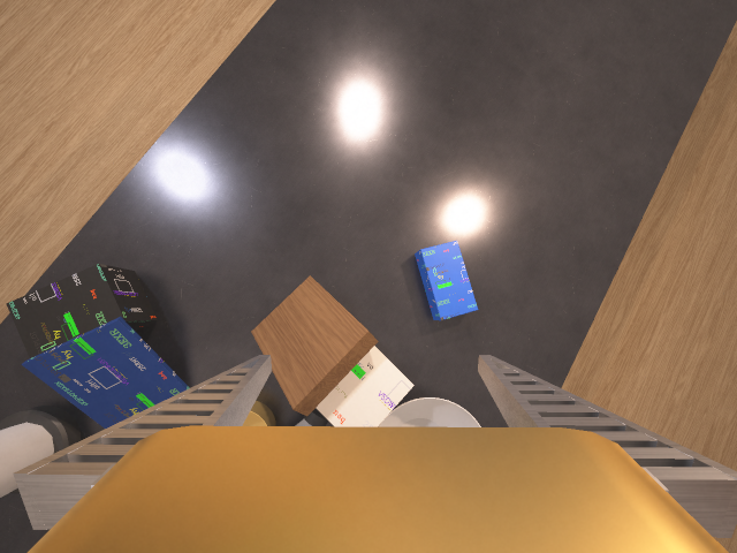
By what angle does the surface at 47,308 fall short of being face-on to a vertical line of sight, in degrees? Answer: 0
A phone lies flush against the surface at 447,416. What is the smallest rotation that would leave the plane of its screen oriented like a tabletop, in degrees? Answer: 42
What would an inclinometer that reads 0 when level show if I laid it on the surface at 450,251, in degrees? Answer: 0
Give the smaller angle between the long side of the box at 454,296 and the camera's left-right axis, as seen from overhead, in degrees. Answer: 75
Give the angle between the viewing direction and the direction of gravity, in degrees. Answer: 9
